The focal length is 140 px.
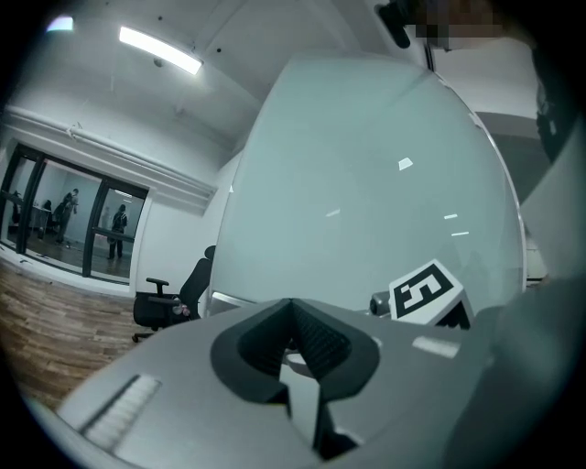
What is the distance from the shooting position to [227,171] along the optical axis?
1.839 meters

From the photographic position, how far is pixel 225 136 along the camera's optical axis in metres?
2.274

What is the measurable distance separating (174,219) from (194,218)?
0.328 m

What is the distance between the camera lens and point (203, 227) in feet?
6.513

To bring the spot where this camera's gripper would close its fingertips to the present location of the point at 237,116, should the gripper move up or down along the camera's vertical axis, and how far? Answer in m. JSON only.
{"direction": "up", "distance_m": 2.076}

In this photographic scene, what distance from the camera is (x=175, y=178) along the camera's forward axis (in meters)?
1.582

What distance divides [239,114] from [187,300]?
276.0 centimetres

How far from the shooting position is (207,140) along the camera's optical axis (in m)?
1.992

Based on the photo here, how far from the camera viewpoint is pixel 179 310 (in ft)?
2.665

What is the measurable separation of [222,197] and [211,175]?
847mm

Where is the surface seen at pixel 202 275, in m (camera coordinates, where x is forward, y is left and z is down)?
(1.051, 0.778, 0.370)

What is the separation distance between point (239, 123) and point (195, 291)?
269.6 centimetres

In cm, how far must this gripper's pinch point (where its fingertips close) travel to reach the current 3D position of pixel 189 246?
245.8

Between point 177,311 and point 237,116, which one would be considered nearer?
point 177,311

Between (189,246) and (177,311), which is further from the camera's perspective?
(189,246)

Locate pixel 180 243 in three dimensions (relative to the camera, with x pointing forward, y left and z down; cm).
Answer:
(181.3, 174.1, 16.2)

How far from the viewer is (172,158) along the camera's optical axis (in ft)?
5.127

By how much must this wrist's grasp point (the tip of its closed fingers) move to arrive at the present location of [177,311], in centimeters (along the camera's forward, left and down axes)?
(68.8, 90.0, 56.2)

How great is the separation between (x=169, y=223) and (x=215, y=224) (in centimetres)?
88.5

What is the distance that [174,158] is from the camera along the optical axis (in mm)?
1584

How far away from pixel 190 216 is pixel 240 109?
6.457 ft

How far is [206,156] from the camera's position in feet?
6.596

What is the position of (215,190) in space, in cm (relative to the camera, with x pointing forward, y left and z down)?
(197.0, 120.9, -66.5)
